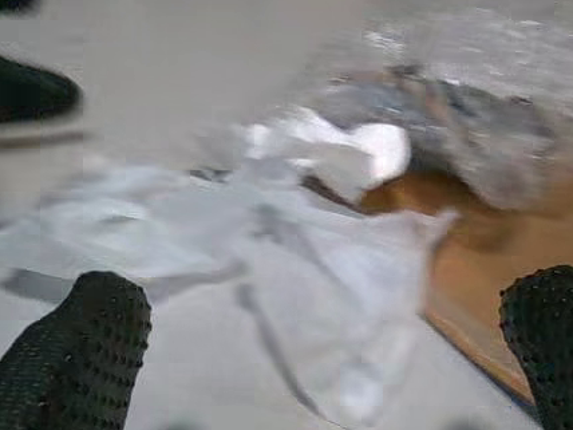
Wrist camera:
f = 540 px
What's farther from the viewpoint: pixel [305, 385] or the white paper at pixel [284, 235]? white paper at pixel [284, 235]
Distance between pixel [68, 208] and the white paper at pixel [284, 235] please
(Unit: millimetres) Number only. 80
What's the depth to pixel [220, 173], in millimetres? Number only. 244
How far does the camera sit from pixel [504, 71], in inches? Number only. 8.9
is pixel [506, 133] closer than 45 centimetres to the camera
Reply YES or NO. YES
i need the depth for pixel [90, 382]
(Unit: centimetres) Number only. 7.3
